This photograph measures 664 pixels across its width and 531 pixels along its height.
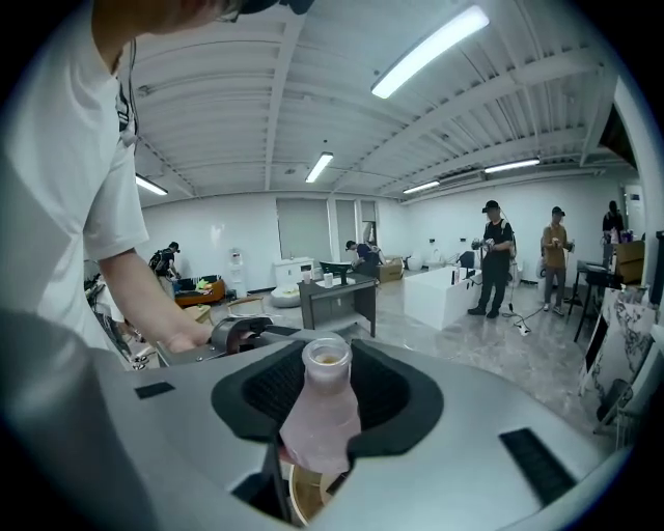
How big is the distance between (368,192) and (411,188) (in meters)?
1.38

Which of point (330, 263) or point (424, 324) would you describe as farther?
point (330, 263)

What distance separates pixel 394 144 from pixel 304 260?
3198 mm

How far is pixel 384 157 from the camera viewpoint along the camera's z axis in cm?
248.9

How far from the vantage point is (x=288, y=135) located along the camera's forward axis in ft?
6.44

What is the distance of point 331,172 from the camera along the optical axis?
358.5 centimetres

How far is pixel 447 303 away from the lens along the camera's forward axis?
5.438 feet

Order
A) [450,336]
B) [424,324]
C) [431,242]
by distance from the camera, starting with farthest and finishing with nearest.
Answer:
1. [431,242]
2. [424,324]
3. [450,336]

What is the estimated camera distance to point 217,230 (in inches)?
135.81

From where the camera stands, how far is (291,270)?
12.635 feet

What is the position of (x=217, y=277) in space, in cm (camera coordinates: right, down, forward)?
(-284.3, 36.5, 347.2)

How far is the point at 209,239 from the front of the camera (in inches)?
133.04

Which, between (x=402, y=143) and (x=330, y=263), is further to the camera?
(x=330, y=263)

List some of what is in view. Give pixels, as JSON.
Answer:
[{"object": "ribbed white ceiling", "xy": [259, 93]}, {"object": "small pink container", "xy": [321, 415]}]

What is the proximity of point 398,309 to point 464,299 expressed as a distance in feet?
3.42

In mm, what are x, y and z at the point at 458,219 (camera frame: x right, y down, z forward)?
(3932, -1338, 3887)

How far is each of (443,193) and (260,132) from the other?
16.352ft

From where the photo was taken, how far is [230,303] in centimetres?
147.1
